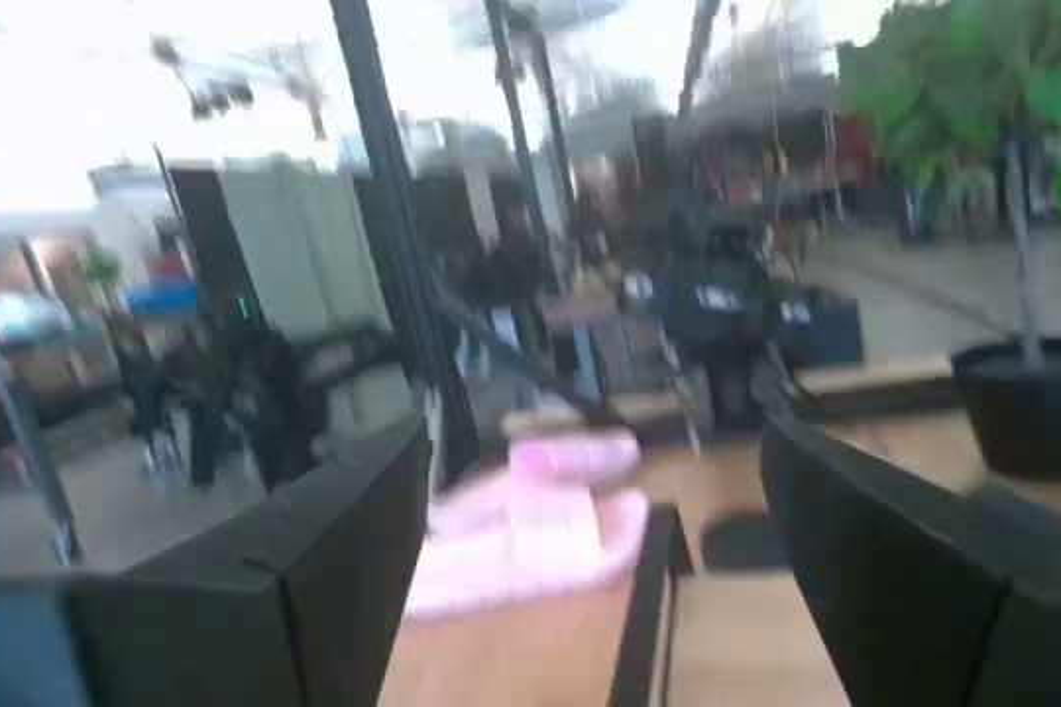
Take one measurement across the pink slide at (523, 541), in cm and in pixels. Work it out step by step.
True size ≈ 8.5 cm
Edge pixels: (515, 497), (535, 596)
Size in pixels = √((535 - 515)² + (596 - 497)²) = 101 px
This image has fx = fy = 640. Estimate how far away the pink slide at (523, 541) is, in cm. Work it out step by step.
Depth = focal length · true size / size in pixels = 640 · 8.5 / 101 = 53.9 cm
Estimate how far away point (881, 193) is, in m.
4.27
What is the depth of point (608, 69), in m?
3.74
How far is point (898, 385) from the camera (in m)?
0.77
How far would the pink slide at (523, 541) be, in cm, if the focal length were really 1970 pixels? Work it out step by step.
Depth = focal length · true size / size in pixels = 1970 · 8.5 / 101 = 165.8 cm
